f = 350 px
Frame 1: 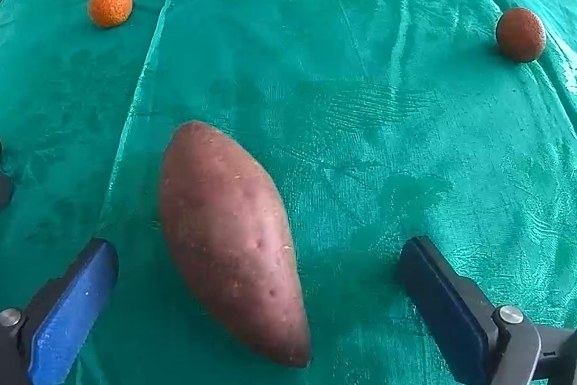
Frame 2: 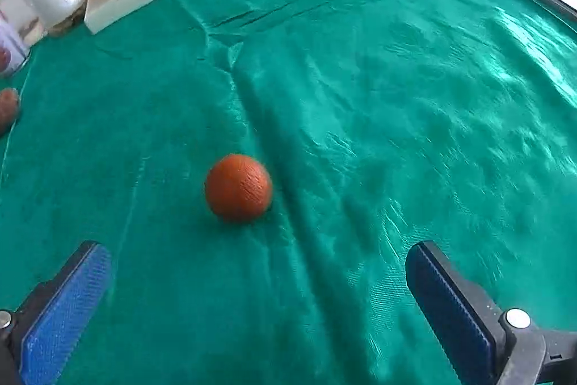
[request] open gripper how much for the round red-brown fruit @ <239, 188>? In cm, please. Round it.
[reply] 3 centimetres
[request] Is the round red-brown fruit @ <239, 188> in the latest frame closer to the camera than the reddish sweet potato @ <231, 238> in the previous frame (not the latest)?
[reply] no
